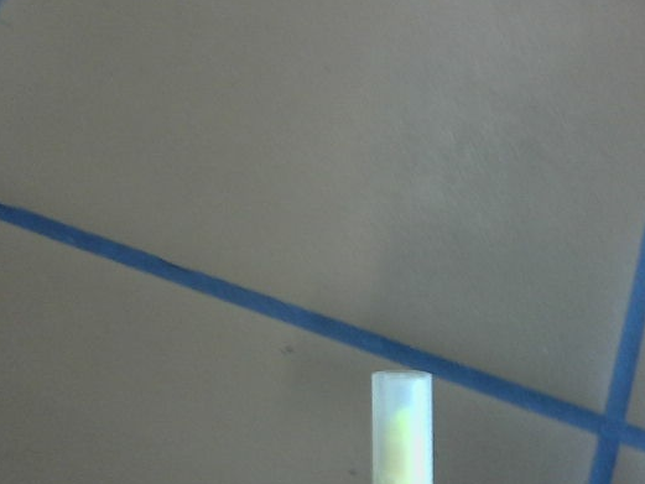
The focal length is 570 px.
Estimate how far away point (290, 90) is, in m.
0.346
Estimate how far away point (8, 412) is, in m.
0.293
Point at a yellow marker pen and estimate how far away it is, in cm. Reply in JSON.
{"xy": [401, 393], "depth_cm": 15.2}
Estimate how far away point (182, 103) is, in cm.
34.6
